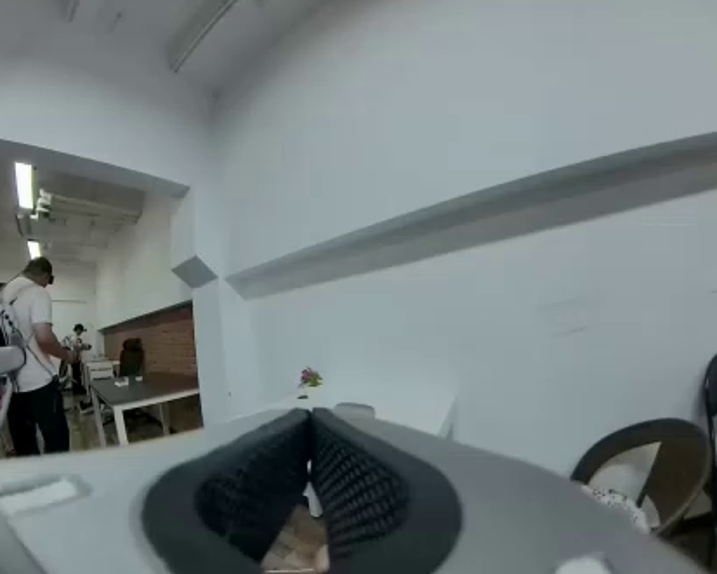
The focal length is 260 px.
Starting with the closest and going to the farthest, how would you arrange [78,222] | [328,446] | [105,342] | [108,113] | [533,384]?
[328,446]
[533,384]
[108,113]
[78,222]
[105,342]

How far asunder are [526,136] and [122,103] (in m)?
2.290

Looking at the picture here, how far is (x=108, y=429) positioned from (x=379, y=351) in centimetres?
393.4

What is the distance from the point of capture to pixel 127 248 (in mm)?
3062

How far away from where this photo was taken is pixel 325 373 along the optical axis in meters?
1.340

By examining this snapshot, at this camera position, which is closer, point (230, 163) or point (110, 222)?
point (230, 163)

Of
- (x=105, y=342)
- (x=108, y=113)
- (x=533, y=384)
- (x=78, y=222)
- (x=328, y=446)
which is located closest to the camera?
(x=328, y=446)

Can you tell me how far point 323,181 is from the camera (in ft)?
3.909

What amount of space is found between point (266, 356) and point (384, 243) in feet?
3.330

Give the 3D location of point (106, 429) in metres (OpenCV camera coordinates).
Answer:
(-3.321, 2.029, 2.315)

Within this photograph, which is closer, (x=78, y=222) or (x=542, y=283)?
(x=542, y=283)

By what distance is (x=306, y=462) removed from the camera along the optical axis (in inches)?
4.09

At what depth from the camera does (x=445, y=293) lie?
107.9cm

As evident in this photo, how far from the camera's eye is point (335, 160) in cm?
116.5

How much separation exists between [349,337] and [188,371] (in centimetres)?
191.9

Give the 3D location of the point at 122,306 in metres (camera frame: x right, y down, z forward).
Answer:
(-3.644, 0.333, 3.077)

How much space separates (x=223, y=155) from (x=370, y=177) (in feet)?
4.334

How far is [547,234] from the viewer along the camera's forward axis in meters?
0.900

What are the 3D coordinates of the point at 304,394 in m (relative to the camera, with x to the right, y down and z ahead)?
(-0.265, 0.559, 1.278)

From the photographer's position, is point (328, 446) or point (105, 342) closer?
point (328, 446)

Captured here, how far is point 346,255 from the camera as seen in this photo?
51.75 inches

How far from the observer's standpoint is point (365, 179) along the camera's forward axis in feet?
3.561

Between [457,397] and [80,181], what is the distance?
16.702ft
